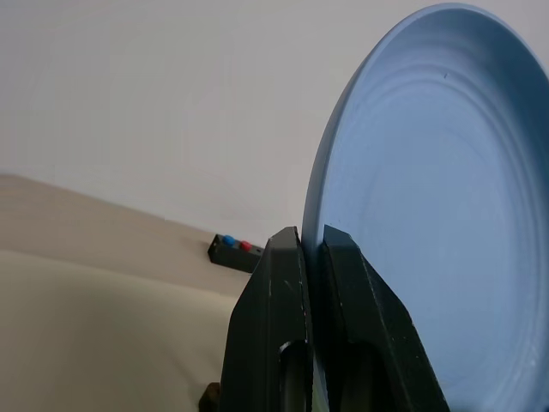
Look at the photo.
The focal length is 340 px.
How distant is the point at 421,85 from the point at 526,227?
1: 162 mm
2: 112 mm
2
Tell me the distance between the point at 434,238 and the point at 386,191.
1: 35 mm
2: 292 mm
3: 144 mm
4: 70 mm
1
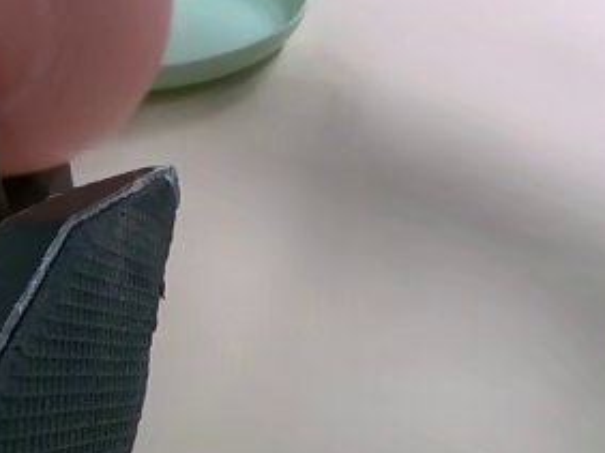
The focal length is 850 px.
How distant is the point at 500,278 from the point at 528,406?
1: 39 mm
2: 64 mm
2
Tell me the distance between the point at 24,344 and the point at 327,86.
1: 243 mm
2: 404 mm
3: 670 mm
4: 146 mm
2
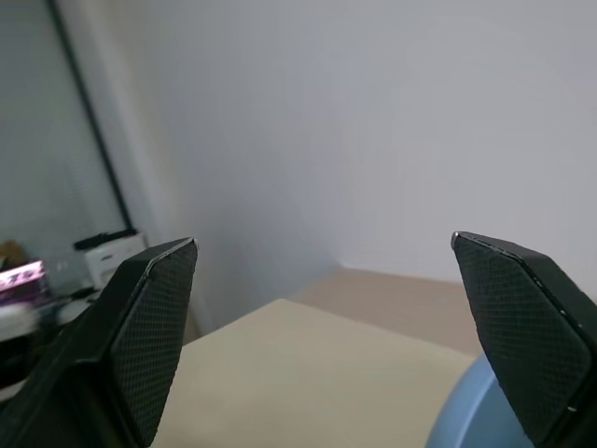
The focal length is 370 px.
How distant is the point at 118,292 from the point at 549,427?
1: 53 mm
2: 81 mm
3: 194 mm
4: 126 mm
2
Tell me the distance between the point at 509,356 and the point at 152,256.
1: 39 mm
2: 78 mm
2
